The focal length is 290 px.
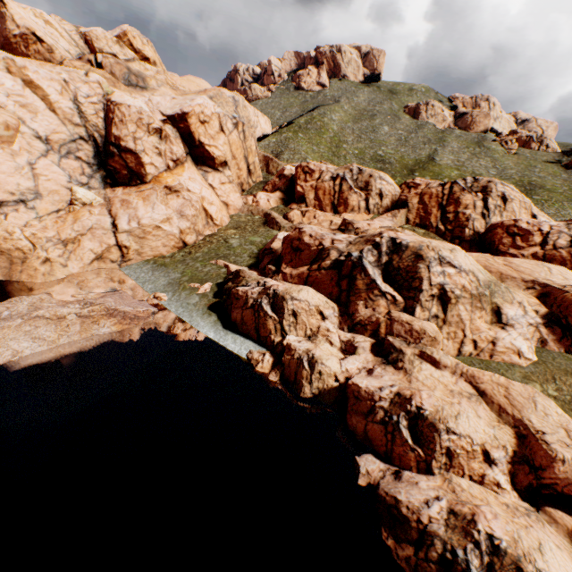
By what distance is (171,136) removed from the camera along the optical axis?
39500 mm

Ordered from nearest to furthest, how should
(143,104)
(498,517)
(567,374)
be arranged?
(498,517) < (567,374) < (143,104)

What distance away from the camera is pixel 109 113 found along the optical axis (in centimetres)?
3675

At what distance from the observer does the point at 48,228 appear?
103 ft

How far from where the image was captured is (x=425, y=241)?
75.9ft

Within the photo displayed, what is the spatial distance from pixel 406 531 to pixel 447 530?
59.4 inches

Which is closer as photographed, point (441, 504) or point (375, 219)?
point (441, 504)

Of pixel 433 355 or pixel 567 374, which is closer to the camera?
pixel 433 355

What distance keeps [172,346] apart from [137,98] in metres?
38.7

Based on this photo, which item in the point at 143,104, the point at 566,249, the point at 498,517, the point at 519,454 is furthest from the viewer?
the point at 143,104

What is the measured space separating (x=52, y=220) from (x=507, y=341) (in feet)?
148

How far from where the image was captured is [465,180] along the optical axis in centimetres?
4191

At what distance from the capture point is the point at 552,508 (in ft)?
41.8

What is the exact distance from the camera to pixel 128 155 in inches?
1454

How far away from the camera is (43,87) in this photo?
106 ft

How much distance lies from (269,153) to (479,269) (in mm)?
54166

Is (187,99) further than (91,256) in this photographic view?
Yes

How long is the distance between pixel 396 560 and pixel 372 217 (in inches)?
1593

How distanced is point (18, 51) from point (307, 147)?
50.2 meters

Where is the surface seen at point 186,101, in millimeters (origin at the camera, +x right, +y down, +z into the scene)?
(-14177, -26256, 40688)

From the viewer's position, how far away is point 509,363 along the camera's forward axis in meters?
20.1

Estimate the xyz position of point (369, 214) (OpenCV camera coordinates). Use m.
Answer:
(13.05, -11.23, 44.66)

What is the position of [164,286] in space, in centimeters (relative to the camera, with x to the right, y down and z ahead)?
(-1194, 4, 2820)
